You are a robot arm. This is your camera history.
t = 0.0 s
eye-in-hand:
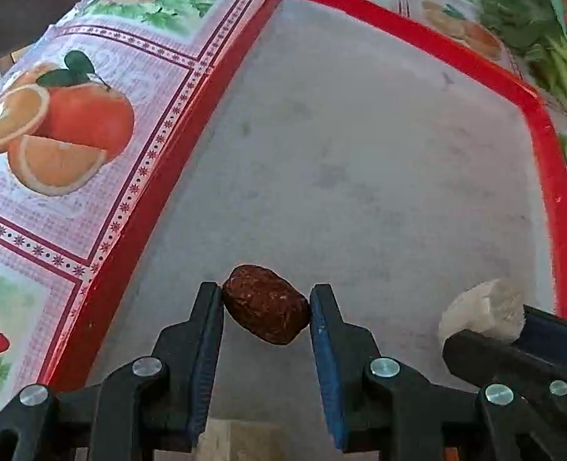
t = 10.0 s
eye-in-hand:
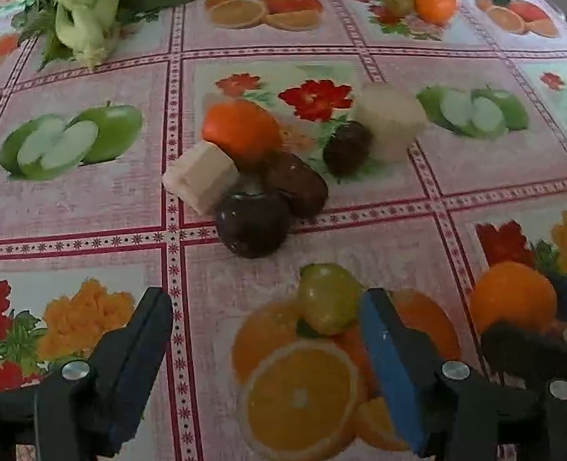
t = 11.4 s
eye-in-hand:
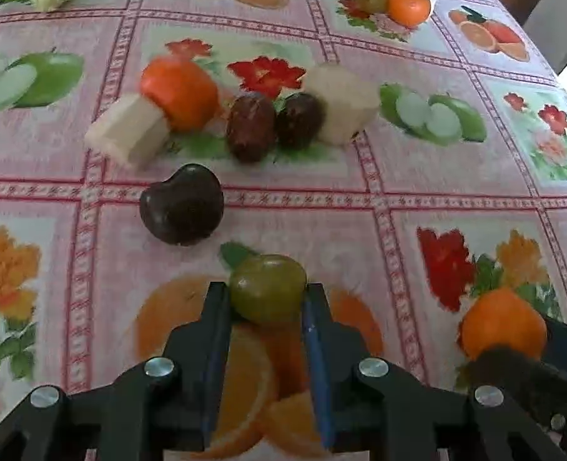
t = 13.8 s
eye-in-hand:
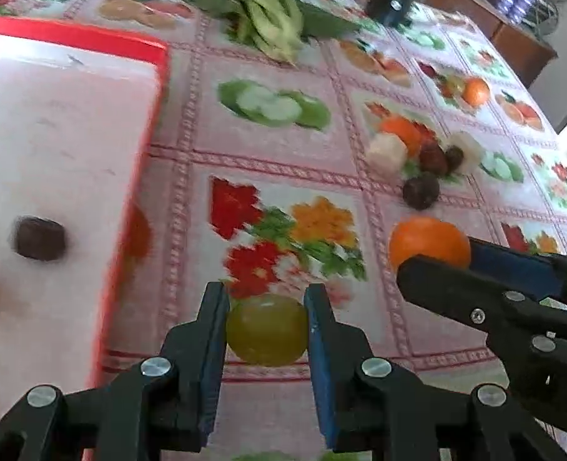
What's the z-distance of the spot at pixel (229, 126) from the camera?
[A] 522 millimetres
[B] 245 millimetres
B
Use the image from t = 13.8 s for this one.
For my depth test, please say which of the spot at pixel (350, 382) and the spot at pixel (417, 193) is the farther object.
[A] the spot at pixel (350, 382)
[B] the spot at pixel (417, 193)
B
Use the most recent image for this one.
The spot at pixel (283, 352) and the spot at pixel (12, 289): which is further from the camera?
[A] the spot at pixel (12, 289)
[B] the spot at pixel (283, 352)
A
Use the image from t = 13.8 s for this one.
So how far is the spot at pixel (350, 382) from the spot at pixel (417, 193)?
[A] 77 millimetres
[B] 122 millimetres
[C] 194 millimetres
C
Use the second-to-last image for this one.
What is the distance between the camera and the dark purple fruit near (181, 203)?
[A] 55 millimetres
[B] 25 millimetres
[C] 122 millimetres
C
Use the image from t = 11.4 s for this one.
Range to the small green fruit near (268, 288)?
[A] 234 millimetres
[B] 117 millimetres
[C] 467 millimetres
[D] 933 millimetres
B
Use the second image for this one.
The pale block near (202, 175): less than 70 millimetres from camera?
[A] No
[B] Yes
A
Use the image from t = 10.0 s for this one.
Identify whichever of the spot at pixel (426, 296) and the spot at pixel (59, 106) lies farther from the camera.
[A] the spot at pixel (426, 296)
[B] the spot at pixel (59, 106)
B
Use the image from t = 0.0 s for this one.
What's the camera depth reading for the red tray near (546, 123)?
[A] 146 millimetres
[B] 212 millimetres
B
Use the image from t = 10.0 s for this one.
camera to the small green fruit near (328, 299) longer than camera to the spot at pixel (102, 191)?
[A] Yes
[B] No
B
